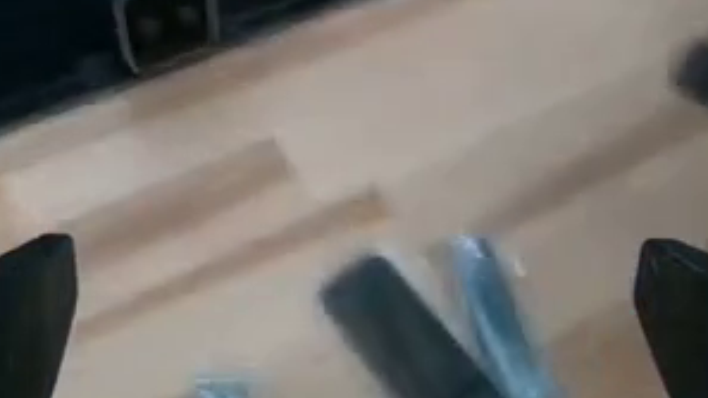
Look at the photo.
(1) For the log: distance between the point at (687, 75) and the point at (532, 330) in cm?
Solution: approx. 11.2 centimeters
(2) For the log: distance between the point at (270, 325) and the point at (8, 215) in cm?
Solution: approx. 11.6 centimeters
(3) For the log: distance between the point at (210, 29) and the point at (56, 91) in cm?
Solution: approx. 7.5 centimeters
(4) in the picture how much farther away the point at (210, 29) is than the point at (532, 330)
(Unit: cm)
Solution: approx. 4.7 centimeters
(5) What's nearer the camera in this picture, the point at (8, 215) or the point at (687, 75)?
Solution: the point at (687, 75)
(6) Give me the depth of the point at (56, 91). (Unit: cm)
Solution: approx. 33.8 centimeters
